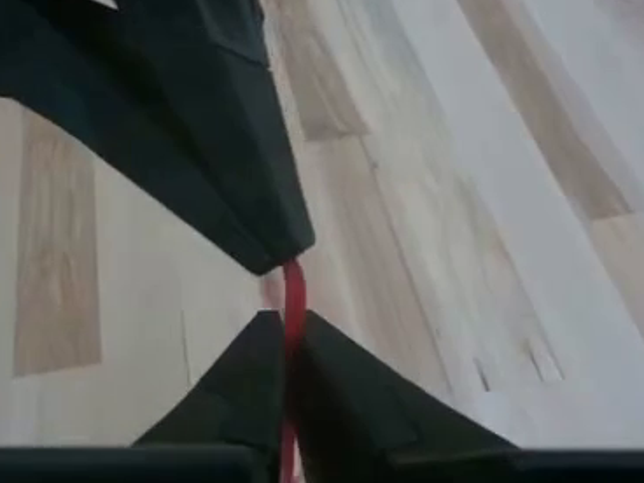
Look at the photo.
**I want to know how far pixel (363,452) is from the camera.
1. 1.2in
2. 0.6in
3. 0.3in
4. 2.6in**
4

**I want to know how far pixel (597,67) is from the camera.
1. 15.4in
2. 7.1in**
1

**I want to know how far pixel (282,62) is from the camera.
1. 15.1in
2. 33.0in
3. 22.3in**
1

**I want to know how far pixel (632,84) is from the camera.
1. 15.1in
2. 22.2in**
1

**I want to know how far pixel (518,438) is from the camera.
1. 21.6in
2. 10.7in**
2

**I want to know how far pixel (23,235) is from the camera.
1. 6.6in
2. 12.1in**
2

